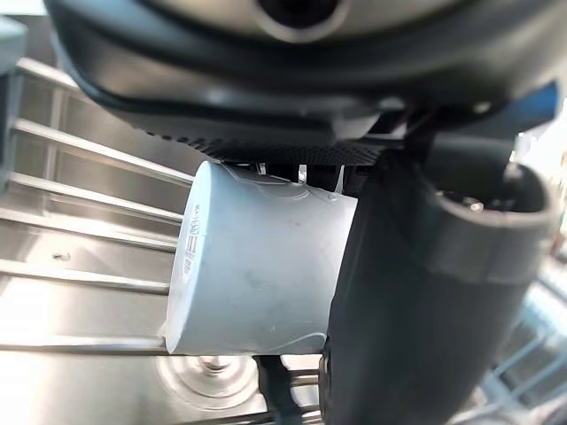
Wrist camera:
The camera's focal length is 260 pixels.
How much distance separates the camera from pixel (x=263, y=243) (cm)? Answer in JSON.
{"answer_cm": 8.1}

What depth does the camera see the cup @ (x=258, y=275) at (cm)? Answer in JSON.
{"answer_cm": 7.9}

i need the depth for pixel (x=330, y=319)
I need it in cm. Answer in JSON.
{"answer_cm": 7.2}

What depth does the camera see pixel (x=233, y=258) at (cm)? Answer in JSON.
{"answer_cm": 7.7}

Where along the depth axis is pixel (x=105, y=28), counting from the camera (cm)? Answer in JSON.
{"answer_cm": 4.1}

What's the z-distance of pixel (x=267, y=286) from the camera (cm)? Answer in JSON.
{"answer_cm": 8.0}

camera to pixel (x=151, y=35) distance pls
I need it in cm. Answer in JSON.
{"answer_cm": 4.1}

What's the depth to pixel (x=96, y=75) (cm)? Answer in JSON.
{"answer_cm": 4.8}

